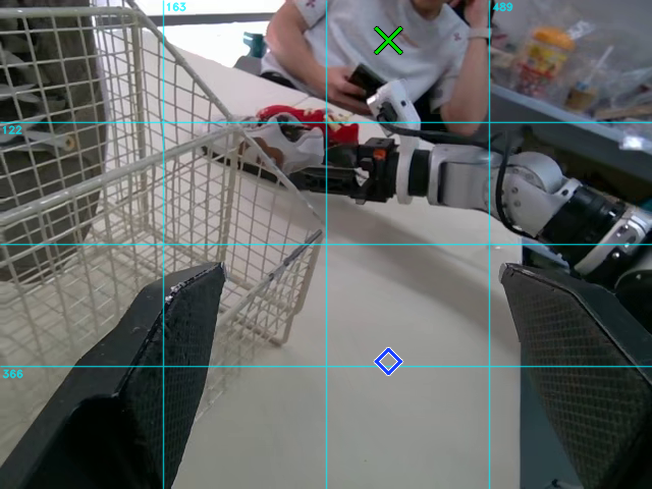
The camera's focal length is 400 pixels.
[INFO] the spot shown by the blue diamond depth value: 307 millimetres
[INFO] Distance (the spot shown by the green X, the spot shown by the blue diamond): 890 millimetres
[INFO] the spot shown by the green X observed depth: 972 millimetres
